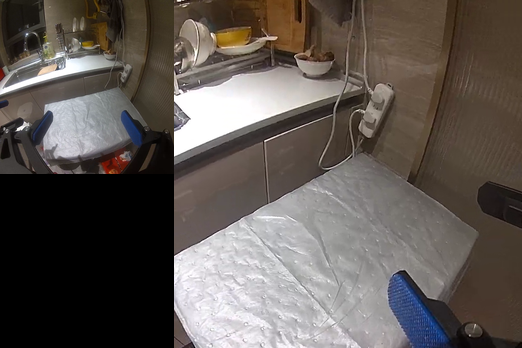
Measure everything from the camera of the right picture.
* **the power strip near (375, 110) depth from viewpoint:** 73.3 cm
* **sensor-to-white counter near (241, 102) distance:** 59.3 cm
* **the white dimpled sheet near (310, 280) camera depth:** 42.8 cm
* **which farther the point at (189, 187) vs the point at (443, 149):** The point at (443, 149)
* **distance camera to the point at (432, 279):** 46.7 cm
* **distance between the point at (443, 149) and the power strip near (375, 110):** 21.5 cm
